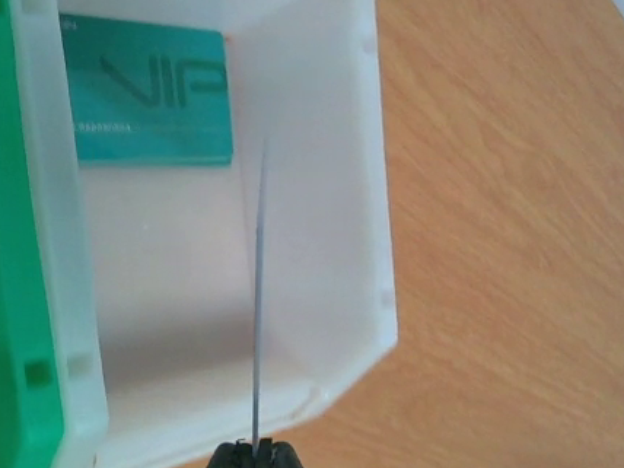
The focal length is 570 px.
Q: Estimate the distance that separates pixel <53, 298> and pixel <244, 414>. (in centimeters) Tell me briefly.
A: Approximately 9.8 cm.
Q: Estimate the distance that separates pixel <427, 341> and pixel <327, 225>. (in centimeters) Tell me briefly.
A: Approximately 15.0 cm.
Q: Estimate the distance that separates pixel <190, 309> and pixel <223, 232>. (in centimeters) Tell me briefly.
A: Approximately 3.8 cm.
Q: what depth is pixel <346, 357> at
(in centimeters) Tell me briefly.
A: About 22.1 cm.
